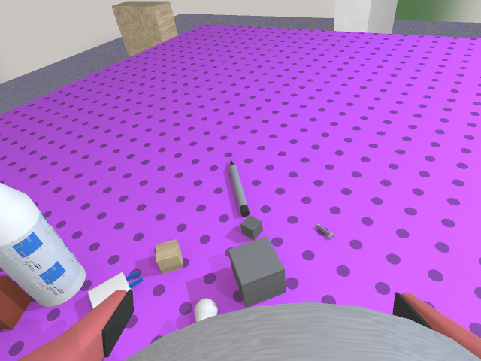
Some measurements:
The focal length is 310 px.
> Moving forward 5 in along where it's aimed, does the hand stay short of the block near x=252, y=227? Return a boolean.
true
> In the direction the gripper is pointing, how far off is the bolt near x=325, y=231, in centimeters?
28.7 cm along the approach axis.
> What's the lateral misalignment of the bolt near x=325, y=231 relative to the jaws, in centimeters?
Around 10.6 cm to the right.
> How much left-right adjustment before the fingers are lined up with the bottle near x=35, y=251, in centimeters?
Roughly 22.5 cm to the left for the bottle near x=35, y=251.
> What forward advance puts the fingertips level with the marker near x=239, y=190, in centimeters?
36.6 cm more.
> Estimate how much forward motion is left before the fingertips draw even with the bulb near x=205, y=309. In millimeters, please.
Something like 193 mm.
